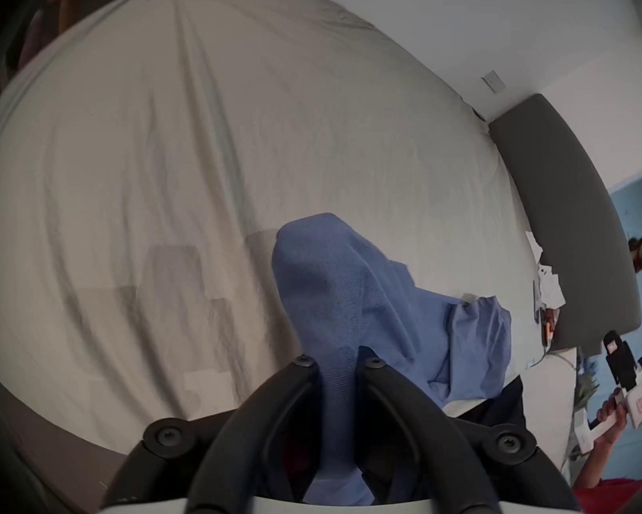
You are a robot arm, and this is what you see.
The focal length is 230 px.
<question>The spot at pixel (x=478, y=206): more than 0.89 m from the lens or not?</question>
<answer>No.</answer>
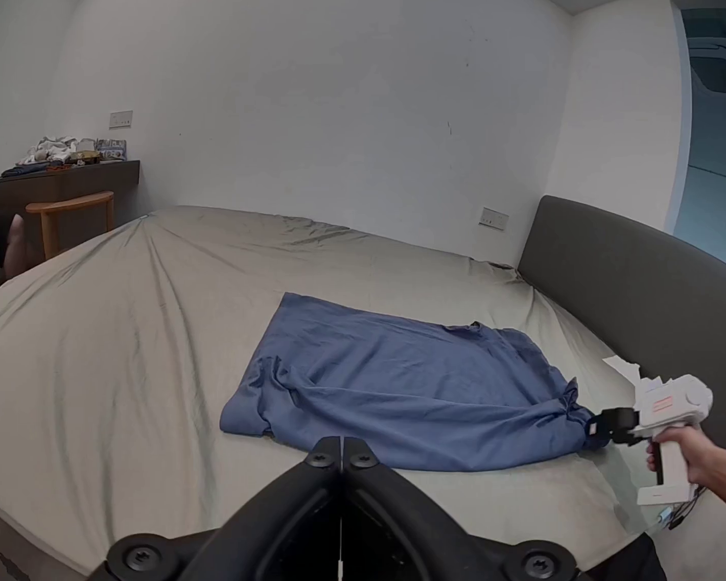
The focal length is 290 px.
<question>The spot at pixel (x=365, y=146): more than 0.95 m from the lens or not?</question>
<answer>Yes.</answer>
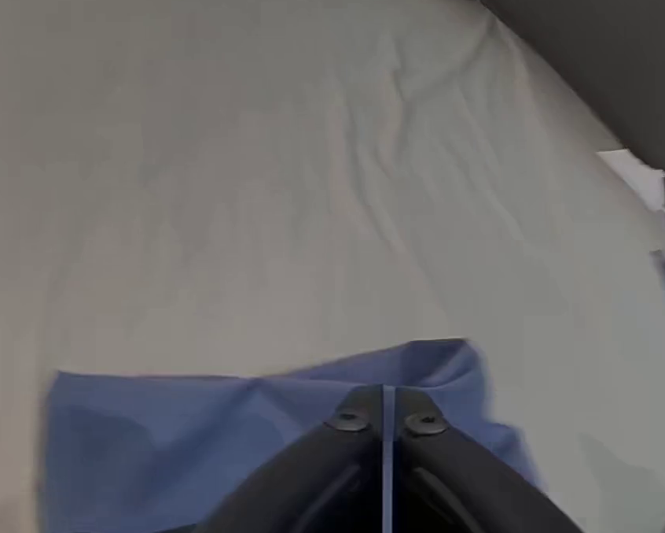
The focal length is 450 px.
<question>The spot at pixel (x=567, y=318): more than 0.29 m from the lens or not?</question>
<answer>Yes.</answer>
